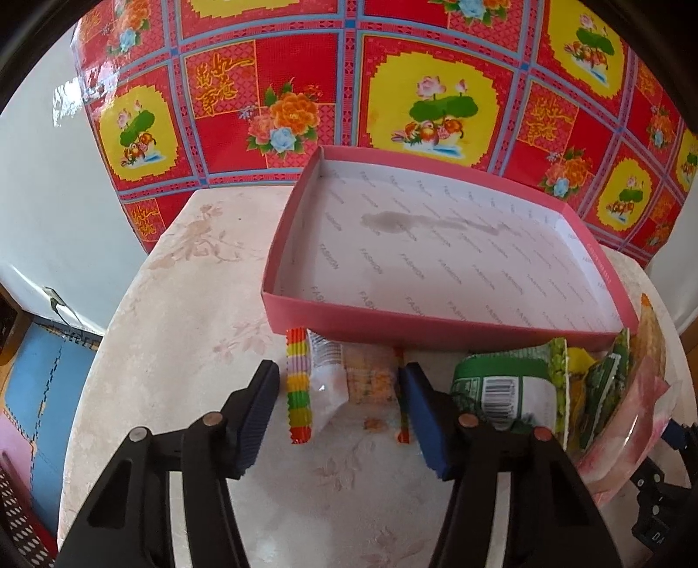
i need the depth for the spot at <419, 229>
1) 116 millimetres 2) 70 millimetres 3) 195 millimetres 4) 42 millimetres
3
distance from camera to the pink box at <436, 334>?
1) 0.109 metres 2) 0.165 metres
1
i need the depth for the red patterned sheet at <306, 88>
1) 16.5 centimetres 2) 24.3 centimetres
1
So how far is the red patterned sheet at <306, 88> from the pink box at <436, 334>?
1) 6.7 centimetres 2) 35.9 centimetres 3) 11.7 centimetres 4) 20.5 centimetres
4
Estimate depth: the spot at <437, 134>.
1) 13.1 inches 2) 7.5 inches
2
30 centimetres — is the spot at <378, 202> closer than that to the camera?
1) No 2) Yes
2
